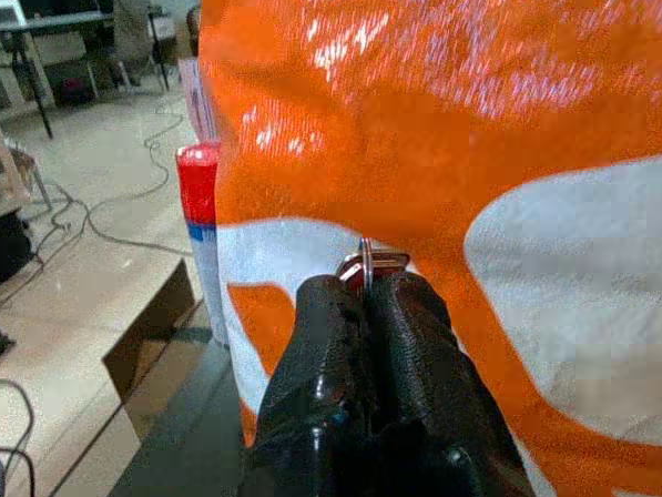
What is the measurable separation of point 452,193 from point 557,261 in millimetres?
41

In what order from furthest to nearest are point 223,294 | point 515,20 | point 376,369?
point 223,294 → point 515,20 → point 376,369

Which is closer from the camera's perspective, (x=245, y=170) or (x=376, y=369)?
(x=376, y=369)

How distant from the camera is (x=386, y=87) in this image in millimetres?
149

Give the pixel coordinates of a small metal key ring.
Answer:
(368, 259)

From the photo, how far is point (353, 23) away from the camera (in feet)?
0.48

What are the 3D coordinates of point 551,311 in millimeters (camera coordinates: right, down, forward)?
(78, 22, 158)

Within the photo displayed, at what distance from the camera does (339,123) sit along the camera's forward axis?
16.3cm

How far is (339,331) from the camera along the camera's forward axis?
7.1 centimetres

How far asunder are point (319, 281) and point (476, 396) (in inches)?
1.53

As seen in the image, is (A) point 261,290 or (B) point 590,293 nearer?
(B) point 590,293

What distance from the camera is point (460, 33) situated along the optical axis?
0.13 m

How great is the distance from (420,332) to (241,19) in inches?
6.37

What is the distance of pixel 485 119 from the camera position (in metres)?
0.14

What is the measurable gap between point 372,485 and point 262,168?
0.15 meters

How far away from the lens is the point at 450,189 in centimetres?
15.3

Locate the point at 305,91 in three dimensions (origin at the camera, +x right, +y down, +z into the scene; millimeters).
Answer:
(-9, -58, 167)

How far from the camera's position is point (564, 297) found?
154mm
